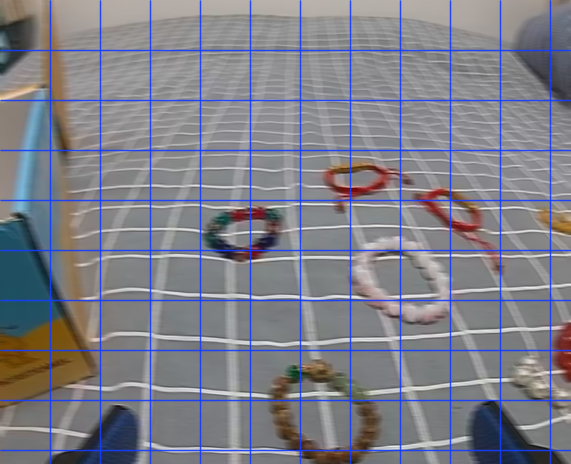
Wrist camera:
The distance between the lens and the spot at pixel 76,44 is 98 cm.
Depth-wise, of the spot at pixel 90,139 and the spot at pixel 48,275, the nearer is the spot at pixel 48,275.
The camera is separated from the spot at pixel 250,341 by 24 cm.
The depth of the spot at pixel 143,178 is 40 cm.
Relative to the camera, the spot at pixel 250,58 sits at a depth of 86 cm.
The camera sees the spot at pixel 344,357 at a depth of 23 cm.
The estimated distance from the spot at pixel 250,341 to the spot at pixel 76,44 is 112 cm.
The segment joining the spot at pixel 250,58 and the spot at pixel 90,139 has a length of 47 cm.
